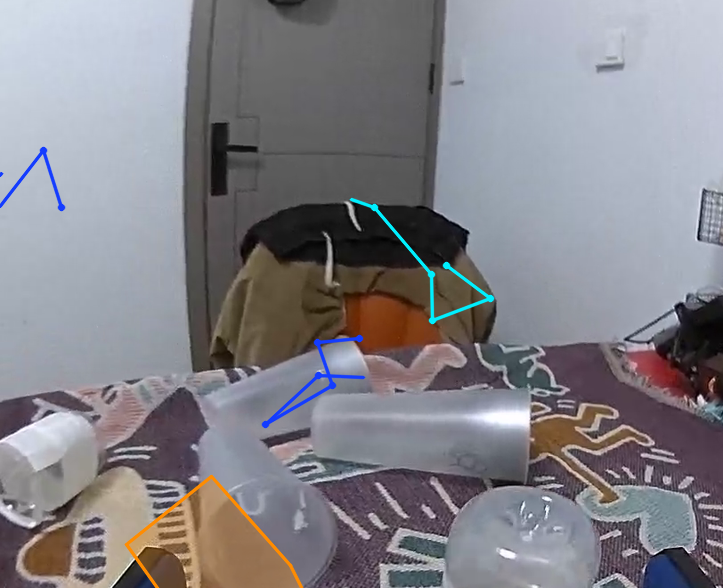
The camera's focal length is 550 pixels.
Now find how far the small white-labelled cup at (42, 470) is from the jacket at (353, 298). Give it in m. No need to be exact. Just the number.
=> 0.9
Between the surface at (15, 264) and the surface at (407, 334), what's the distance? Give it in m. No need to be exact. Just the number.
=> 1.3
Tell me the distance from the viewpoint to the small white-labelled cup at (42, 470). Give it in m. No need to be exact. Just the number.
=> 0.3
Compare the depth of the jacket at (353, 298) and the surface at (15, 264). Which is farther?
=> surface at (15, 264)
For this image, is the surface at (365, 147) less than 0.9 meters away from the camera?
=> no
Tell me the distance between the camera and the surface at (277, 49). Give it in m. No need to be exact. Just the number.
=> 1.7
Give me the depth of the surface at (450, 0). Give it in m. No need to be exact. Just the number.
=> 1.8
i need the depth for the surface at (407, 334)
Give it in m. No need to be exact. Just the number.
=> 1.2
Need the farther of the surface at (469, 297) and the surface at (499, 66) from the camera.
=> surface at (499, 66)
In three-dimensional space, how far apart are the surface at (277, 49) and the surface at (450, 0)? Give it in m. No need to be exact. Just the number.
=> 0.7
